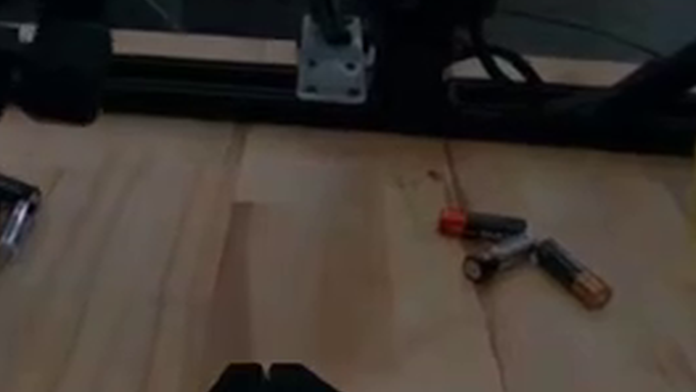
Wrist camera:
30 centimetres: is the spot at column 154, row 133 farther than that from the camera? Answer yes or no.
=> yes
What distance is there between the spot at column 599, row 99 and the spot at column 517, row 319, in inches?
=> 9.9 inches
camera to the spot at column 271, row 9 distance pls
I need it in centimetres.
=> 305.3 centimetres
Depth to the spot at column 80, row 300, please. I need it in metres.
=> 0.419 metres
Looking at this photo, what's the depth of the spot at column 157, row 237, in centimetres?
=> 47.9 centimetres
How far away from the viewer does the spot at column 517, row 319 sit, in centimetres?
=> 45.3 centimetres
